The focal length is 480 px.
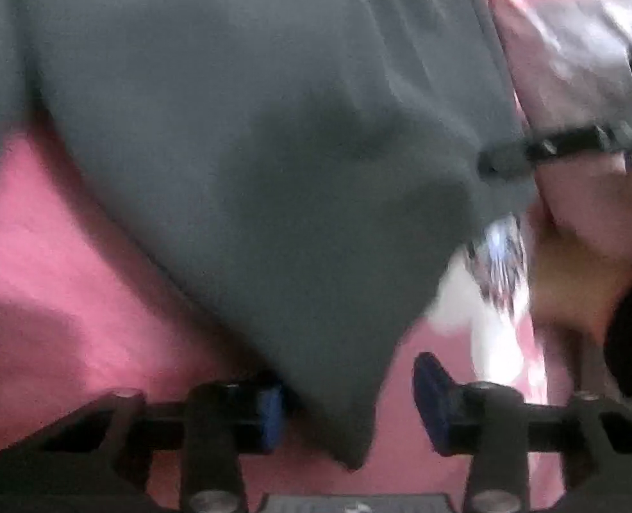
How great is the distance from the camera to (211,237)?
126mm

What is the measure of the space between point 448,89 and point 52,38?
0.215m

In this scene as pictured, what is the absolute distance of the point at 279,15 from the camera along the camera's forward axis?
0.146 m

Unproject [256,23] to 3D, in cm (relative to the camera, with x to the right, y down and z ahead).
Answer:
(-2.0, -7.3, 13.8)

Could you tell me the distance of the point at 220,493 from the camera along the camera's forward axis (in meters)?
0.065

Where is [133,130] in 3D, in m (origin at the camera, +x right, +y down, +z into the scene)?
(-0.045, -0.031, 0.110)

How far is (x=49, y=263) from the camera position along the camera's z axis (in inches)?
4.01

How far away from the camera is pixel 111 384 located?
110 millimetres

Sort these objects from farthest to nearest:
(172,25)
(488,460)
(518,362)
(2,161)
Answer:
(518,362), (172,25), (2,161), (488,460)

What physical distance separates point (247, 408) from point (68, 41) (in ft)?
0.311

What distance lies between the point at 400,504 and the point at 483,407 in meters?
0.045

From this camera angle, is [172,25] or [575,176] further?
[575,176]

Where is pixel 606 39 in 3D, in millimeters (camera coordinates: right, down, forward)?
(248, -191, 331)

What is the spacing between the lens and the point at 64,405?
10.0 centimetres

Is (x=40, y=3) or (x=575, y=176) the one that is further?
(x=575, y=176)

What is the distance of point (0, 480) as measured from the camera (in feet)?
0.189

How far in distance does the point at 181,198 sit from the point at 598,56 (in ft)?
1.271

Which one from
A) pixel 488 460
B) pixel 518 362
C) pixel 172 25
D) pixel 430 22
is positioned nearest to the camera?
pixel 488 460

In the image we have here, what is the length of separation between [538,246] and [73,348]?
43.1 centimetres

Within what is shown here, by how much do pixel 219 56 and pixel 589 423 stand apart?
13.1cm

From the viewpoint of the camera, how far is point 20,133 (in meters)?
0.098

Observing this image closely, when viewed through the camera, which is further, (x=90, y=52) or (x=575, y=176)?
(x=575, y=176)

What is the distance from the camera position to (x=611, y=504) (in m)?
0.052
